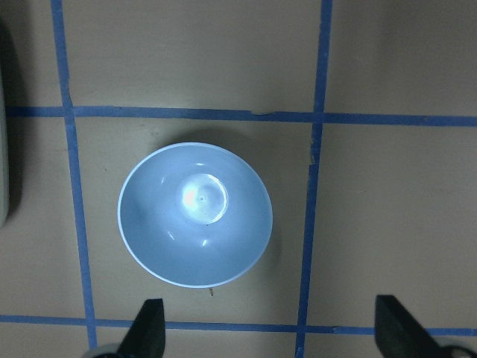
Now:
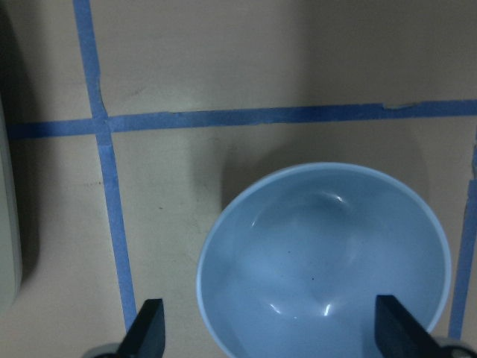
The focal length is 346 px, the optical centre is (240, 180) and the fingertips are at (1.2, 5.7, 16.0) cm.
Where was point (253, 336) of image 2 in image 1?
[157, 255]
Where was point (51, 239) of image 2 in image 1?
[30, 187]
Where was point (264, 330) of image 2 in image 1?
[166, 253]
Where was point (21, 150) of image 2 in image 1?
[14, 124]
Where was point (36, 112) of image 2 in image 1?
[26, 99]
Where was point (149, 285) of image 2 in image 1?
[96, 223]
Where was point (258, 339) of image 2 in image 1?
[160, 257]
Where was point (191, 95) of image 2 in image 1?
[127, 96]
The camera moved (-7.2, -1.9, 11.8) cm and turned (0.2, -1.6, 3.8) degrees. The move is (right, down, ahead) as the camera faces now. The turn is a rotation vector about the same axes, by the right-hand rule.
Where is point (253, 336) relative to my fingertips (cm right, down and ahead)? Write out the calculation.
Same point in image 1: (157, 255)
Lens distortion: small
Without the rotation = (157, 255) rotated by (-0.2, 1.6, -3.8) degrees = (172, 261)
Disparity in x = 172 - 253 = -81 px
Pixels from centre = 172 - 240 = -68 px
Depth = (focal length * move right - pixels from centre * move ahead) / disparity = (346 * (-7.2) - (-68) * 11.8) / (-81) = (-2491.2 - (-802.4)) / (-81) = -1688.8 / (-81) = 20.8 cm
Right of the camera = (x - centre x) * depth / focal length = (253 - 240) * 20.8 / 346 = 0.8 cm
Down from the camera = (y - centre y) * depth / focal length = (336 - 180) * 20.8 / 346 = 9.4 cm
From the fingertips = (right, down, depth) - fingertips = (0.8, 9.4, 20.8) - (1.2, 5.7, 16.0) = (-0.4, 3.7, 4.8) cm
If I closed now, would that point be between the fingertips? no
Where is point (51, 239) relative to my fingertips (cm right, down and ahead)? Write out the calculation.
Same point in image 1: (30, 187)
Lens distortion: small
Without the rotation = (30, 187) rotated by (-0.2, 1.6, -3.8) degrees = (44, 201)
Disparity in y = 201 - 239 = -38 px
Pixels from centre = 201 - 180 = 21 px
Depth = (focal length * move down - pixels from centre * move ahead) / disparity = (346 * (-1.9) - 21 * 11.8) / (-38) = (-657.4 - 247.8) / (-38) = -905.2 / (-38) = 23.8 cm
Right of the camera = (x - centre x) * depth / focal length = (51 - 240) * 23.8 / 346 = -13.0 cm
Down from the camera = (y - centre y) * depth / focal length = (239 - 180) * 23.8 / 346 = 4.1 cm
From the fingertips = (right, down, depth) - fingertips = (-13.0, 4.1, 23.8) - (1.2, 5.7, 16.0) = (-14.2, -1.6, 7.8) cm
If I closed now, would that point be between the fingertips? no
